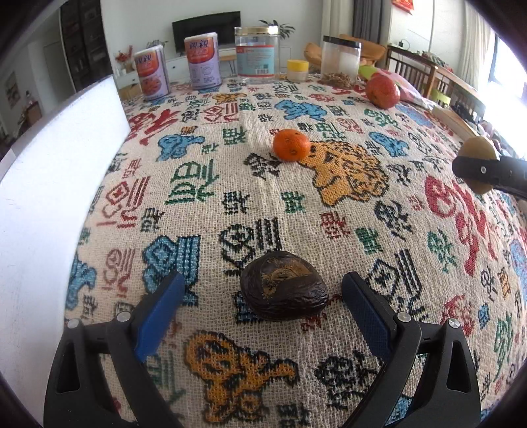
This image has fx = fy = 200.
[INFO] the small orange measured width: 34 mm.
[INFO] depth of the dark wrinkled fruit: 84 mm.
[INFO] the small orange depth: 164 mm.
